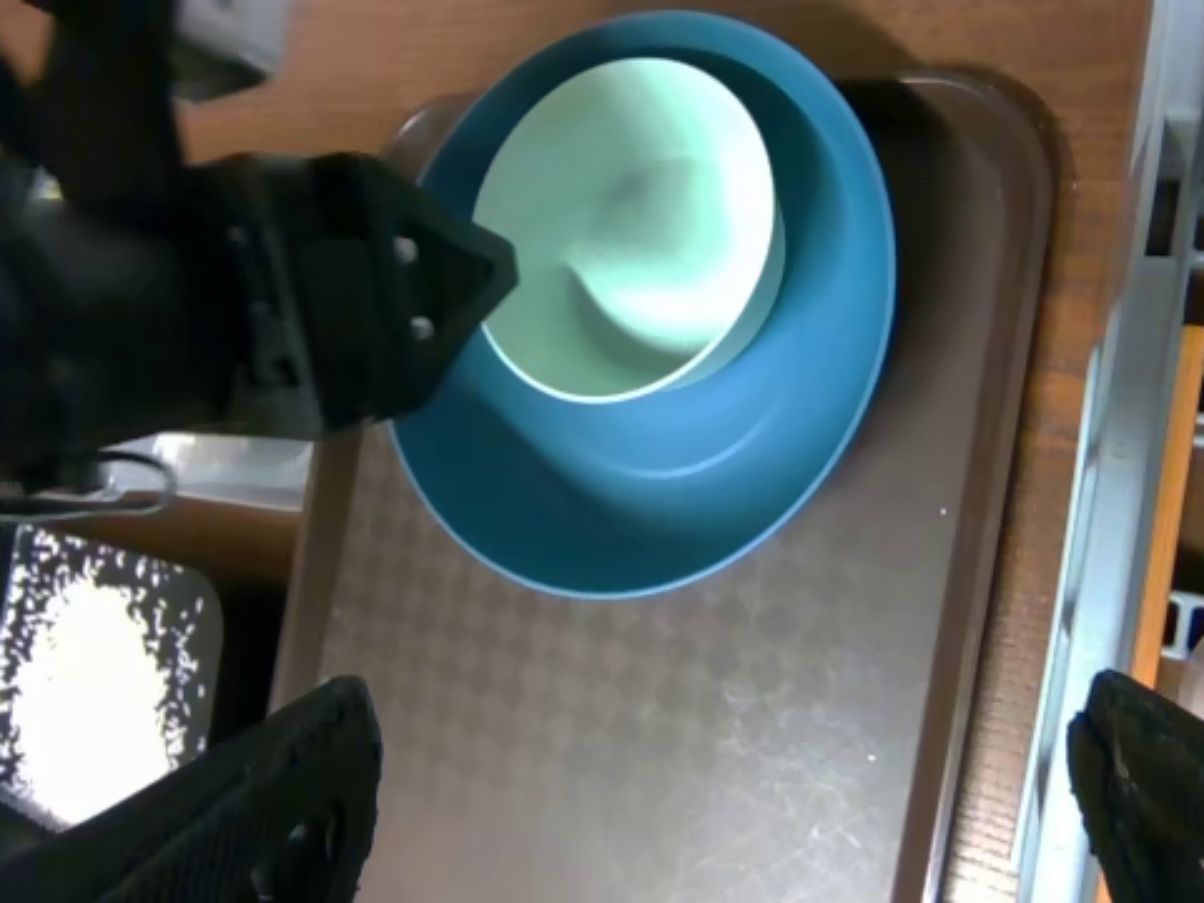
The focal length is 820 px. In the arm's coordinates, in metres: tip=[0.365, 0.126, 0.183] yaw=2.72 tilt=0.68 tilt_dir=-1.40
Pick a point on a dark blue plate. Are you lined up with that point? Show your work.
Dark blue plate: pixel (605, 500)
Going straight down, the gripper lands at: (954, 622)
Error right in the picture ≈ -0.129 m
Error up in the picture ≈ 0.042 m
Picture right, in the arm's axes = (cos(yaw), sin(yaw)) = (cos(2.72), sin(2.72)) = (-0.912, 0.409)
Picture up, in the arm's axes = (-sin(yaw), cos(yaw)) = (-0.409, -0.912)
Move = error right × picture right + error up × picture up = -0.129 × (-0.912, 0.409) + 0.042 × (-0.409, -0.912) = (0.100, -0.091) m
Goal = tip + move = (0.365, 0.126) + (0.100, -0.091) = (0.465, 0.035) m
Distance to move = √(0.100² + (-0.091)²) = 0.135 m
Lined up (within 0.02 m)? 0.135 ≥ 0.02, so no
